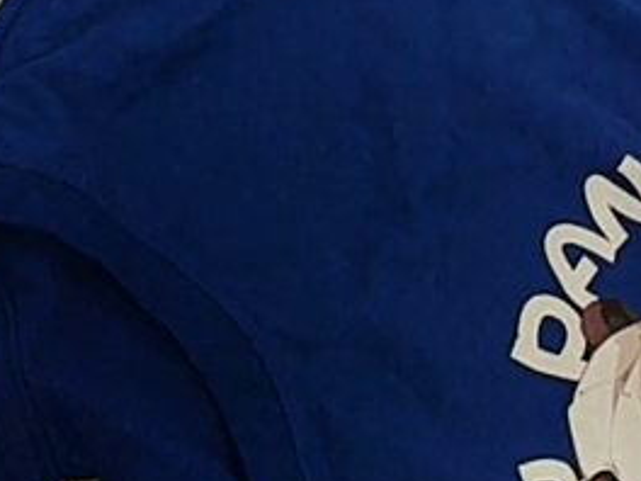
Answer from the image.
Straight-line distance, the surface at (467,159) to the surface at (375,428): 3.7 inches.
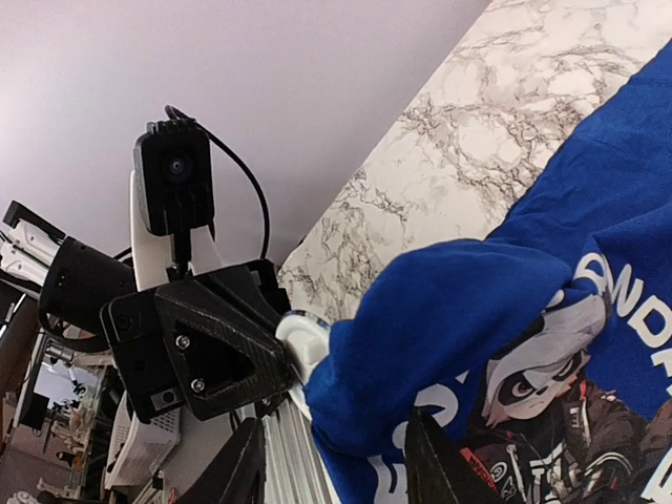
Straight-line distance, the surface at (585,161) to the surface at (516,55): 8.6 inches.
